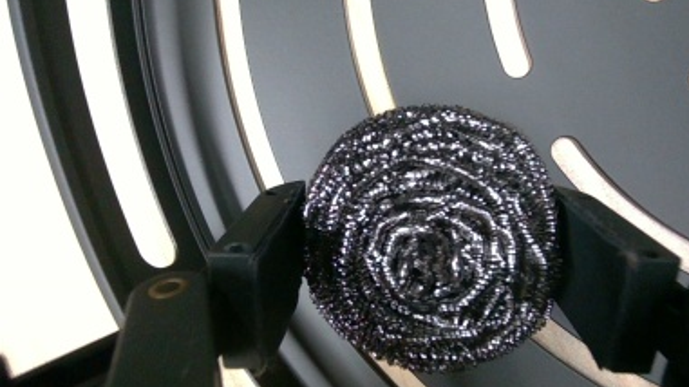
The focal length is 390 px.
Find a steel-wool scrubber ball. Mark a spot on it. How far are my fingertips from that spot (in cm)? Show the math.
Where the fingertips would meet: pixel (413, 201), depth ~ 11.2 cm
Steel-wool scrubber ball: pixel (429, 212), depth ~ 6.6 cm
Ahead = object depth - fingertip depth = 6.6 - 11.2 = -4.6 cm
Right of the fingertips ~ -0.1 cm
Down from the fingertips ~ -0.1 cm
Straight-line distance = sqrt(ahead**2 + right**2 + down**2) = sqrt((-4.6)**2 + (-0.1)**2 + (-0.1)**2) = 4.6 cm
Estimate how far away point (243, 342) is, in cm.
6.4
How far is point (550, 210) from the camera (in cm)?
6.9
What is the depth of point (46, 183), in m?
0.136
